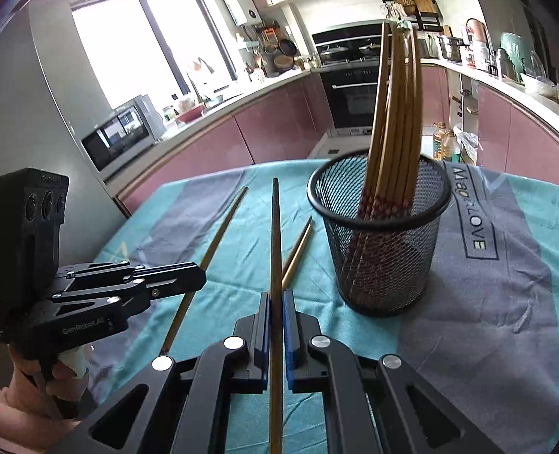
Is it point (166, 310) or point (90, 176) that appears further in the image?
point (90, 176)

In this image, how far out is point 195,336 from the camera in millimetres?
188

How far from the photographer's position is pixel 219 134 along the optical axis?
0.98 m

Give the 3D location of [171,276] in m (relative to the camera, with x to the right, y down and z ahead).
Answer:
(-0.072, 0.032, 0.138)

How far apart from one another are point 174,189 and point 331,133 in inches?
83.48

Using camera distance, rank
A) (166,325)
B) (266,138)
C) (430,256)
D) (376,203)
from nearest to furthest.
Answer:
1. (430,256)
2. (376,203)
3. (166,325)
4. (266,138)

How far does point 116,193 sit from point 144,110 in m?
0.43

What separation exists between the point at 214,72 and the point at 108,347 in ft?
5.06

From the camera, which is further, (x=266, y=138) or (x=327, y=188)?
(x=266, y=138)

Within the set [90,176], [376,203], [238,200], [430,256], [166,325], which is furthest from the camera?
[90,176]

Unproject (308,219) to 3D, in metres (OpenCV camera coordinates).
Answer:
(0.033, -0.009, 0.258)

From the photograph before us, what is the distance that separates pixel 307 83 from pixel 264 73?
1.574 feet

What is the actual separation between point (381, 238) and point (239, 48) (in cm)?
240.4

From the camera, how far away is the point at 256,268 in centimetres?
23.1

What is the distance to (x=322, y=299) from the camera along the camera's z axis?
0.589 ft

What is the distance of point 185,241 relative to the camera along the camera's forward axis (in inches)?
12.28

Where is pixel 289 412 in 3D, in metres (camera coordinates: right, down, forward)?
(0.008, 0.123, 0.117)

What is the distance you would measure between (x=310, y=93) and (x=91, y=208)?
204.9 cm

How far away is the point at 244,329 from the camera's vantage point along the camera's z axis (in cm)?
8.5

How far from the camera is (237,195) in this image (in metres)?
0.36

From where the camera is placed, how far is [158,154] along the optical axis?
2.417ft

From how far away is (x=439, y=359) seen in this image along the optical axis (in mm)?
107

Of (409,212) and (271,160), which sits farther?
(271,160)
